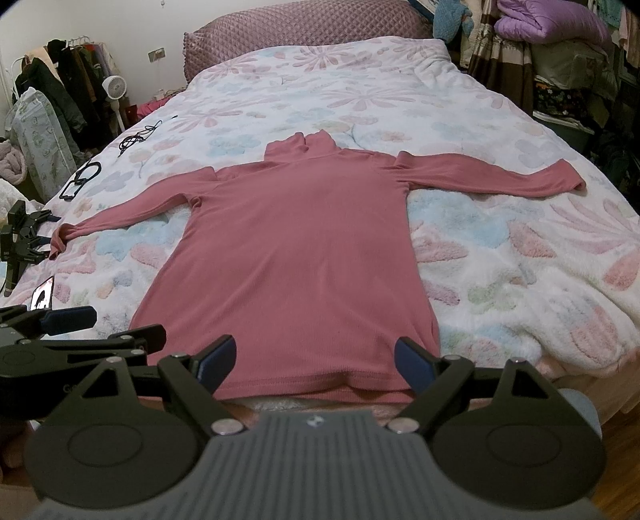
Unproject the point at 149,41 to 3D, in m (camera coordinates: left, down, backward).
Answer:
(1.614, -2.205, -1.901)

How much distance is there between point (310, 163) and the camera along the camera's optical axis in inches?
23.79

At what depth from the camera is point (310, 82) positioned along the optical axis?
122.5 cm

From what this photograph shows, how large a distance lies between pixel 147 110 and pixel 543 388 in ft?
9.343

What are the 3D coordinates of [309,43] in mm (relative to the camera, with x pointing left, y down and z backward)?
(57, -1576, -1637)

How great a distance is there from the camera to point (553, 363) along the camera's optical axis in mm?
241

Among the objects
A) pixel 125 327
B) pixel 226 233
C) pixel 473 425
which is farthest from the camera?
pixel 226 233

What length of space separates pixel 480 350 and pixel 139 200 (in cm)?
68.4

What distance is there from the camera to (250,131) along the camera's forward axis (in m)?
0.811

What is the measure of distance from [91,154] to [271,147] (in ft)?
7.755

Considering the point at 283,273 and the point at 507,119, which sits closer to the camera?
the point at 283,273

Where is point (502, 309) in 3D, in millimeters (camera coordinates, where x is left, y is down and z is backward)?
(-212, 44, -295)

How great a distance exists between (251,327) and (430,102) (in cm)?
96.4

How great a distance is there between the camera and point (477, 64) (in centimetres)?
136.4

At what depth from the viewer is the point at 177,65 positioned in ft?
6.868

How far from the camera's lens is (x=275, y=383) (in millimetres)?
274

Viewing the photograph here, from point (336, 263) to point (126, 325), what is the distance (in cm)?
28.5

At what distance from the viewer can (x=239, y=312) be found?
33.8cm

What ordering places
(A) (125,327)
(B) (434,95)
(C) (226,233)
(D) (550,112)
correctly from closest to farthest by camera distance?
1. (A) (125,327)
2. (C) (226,233)
3. (B) (434,95)
4. (D) (550,112)

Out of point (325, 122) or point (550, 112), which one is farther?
point (550, 112)

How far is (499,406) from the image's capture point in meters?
0.058

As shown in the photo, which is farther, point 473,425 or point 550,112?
point 550,112

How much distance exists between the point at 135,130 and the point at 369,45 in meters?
1.417
